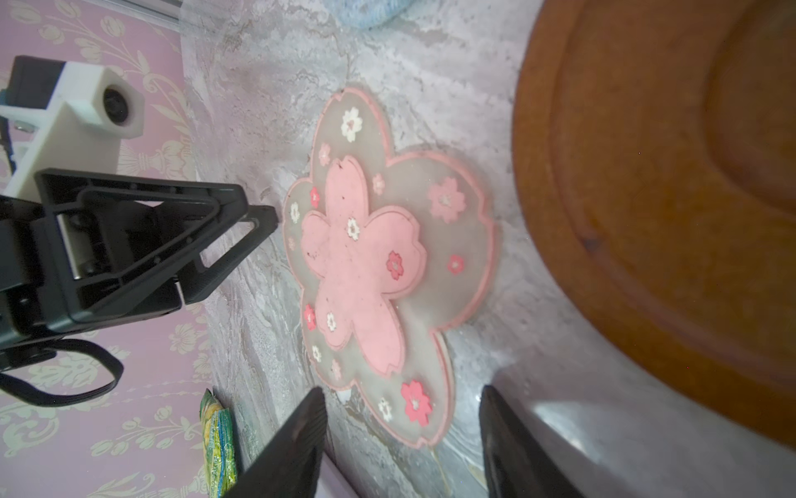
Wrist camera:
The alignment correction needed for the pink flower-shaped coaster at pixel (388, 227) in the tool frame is 4mm left and 38mm up.
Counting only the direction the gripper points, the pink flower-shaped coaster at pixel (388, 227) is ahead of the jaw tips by 50mm.
